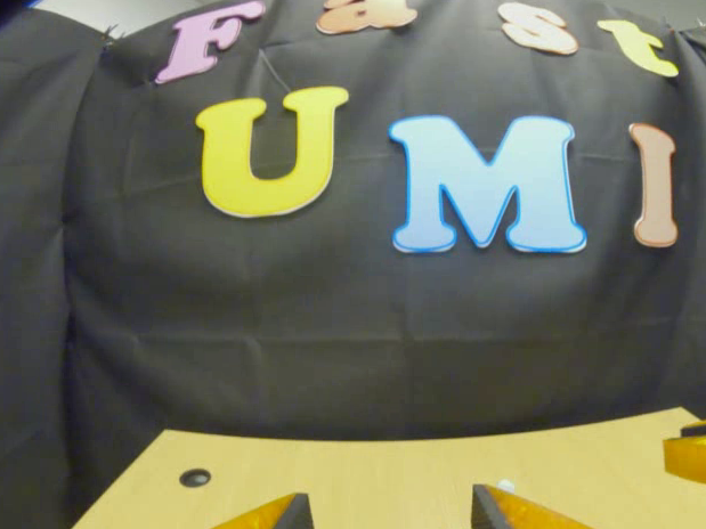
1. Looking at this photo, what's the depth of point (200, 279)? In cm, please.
74.8 cm.
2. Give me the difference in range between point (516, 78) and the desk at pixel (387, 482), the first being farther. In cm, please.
25.5 cm.
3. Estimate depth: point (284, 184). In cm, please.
76.0 cm.
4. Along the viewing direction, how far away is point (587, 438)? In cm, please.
51.5 cm.
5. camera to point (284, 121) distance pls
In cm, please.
78.0 cm.
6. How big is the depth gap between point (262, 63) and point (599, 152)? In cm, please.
12.9 cm.
